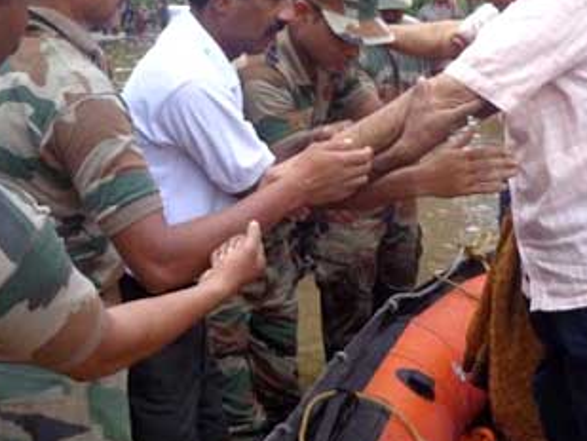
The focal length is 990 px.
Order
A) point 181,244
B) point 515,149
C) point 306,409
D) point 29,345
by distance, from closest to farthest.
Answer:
1. point 29,345
2. point 181,244
3. point 515,149
4. point 306,409

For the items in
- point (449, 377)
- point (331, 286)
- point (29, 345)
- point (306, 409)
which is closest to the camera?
point (29, 345)

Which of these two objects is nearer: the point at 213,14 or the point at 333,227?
the point at 213,14

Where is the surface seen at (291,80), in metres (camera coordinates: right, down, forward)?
(-0.01, -0.47, 3.30)

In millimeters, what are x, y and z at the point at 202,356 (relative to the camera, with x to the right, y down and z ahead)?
(-227, 336, 2513)

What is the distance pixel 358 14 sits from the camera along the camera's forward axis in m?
3.12

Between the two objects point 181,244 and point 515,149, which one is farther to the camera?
point 515,149

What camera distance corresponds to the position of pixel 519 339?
113 inches

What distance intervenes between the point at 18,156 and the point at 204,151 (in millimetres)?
472

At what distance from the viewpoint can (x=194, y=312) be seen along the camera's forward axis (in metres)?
1.57

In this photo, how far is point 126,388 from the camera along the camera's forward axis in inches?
83.8

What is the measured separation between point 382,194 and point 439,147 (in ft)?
0.72

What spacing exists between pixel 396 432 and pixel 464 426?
510 millimetres

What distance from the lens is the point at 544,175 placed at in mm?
2201

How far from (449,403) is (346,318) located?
0.92 meters

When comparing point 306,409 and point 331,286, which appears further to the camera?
point 331,286

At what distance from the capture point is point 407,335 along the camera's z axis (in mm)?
3439

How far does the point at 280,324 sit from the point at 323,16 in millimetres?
1023

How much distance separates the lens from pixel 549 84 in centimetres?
213

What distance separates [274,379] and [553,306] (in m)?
1.43

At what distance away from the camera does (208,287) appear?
162cm

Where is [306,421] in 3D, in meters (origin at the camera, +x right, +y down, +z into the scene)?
(0.04, 0.53, 2.70)

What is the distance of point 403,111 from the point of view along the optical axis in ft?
7.40
